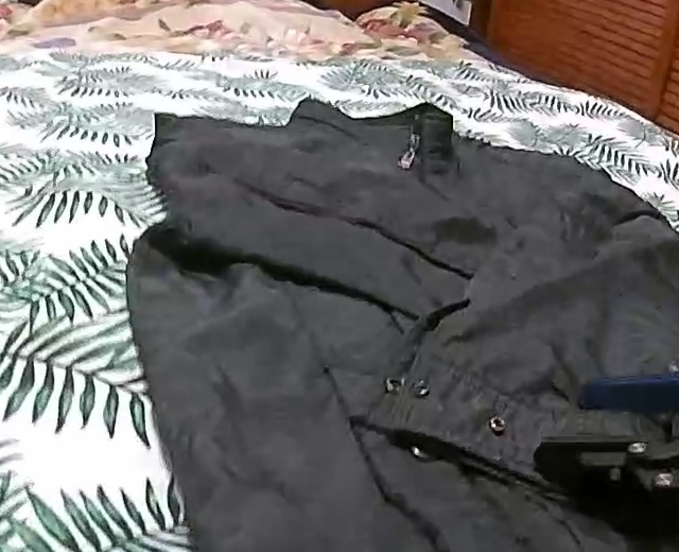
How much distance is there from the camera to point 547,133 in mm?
896

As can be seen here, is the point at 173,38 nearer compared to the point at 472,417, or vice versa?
the point at 472,417

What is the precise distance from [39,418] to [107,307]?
9.5 cm

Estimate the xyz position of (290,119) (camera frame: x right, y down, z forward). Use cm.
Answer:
(-4.6, -16.6, 67.6)

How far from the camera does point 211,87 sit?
2.738ft

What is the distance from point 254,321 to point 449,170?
0.380 m

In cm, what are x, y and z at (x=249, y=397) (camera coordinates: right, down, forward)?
(-3.6, 4.9, 25.7)

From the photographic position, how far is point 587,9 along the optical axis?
4.647 ft

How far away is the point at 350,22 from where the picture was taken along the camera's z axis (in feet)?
5.570

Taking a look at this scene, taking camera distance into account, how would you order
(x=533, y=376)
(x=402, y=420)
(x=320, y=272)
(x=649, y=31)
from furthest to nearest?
(x=649, y=31) → (x=320, y=272) → (x=533, y=376) → (x=402, y=420)

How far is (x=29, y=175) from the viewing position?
1.614ft

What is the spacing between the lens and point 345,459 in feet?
0.771

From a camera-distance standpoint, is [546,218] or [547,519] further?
[546,218]

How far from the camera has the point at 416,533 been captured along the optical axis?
0.203 meters

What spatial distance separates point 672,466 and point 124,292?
28.2 centimetres

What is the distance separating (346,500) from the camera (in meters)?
0.211

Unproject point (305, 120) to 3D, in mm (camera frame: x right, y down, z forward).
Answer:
(-31, -162, 666)

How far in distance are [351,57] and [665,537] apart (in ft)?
3.763

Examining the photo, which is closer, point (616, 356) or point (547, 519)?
point (547, 519)

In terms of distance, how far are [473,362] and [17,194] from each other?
0.349m

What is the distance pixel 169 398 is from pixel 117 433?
27 mm

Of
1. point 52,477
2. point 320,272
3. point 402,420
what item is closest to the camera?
point 52,477

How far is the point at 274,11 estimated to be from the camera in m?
1.531
